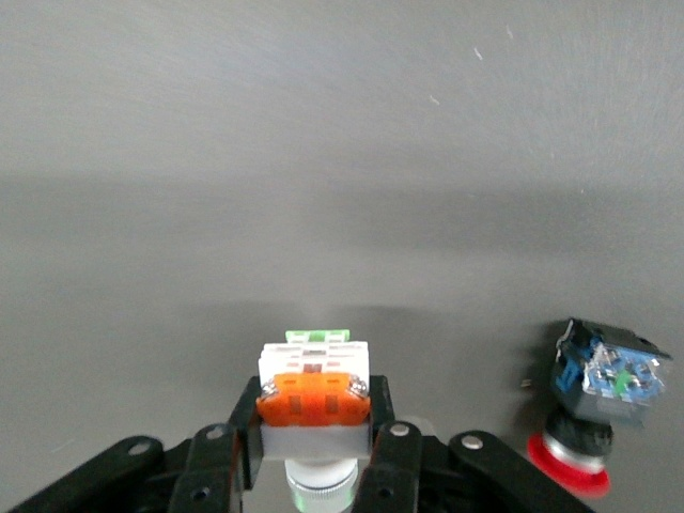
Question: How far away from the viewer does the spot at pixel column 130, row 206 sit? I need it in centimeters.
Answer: 19.7 cm

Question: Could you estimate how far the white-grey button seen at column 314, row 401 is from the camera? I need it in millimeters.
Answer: 124 mm

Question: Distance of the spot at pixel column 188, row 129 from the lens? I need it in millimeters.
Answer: 185 mm

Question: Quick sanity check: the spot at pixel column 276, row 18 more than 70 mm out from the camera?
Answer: yes

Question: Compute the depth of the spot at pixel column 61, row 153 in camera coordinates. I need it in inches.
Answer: 7.5 in

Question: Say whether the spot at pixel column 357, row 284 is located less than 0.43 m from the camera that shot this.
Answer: yes

